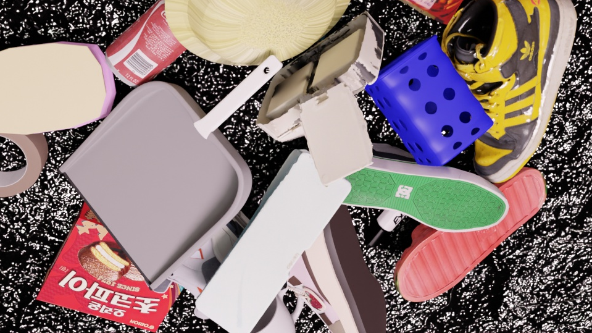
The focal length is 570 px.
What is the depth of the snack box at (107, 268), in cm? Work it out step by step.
Opposite edges: (59, 250), (170, 308)
Physical size across the line of sight ≈ 15.6 cm
Size in the image = √((170 - 59)² + (308 - 250)²) = 125 px
Distance from the camera = focal length × physical size / size in the image = 570 × 15.6 / 125 = 71.1 cm
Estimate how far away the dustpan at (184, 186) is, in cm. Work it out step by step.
Opposite edges: (275, 56), (108, 230)
Physical size across the line of sight ≈ 24.2 cm
Size in the image = √((275 - 108)² + (230 - 56)²) = 241 px
Distance from the camera = focal length × physical size / size in the image = 570 × 24.2 / 241 = 57.2 cm
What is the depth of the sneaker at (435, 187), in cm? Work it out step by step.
Opposite edges: (345, 177), (501, 220)
Physical size across the line of sight ≈ 19.6 cm
Size in the image = √((501 - 345)² + (220 - 177)²) = 162 px
Distance from the camera = focal length × physical size / size in the image = 570 × 19.6 / 162 = 69.0 cm
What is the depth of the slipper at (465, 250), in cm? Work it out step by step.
Opposite edges: (398, 291), (535, 168)
Physical size across the line of sight ≈ 24.6 cm
Size in the image = √((535 - 398)² + (291 - 168)²) = 184 px
Distance from the camera = focal length × physical size / size in the image = 570 × 24.6 / 184 = 76.2 cm
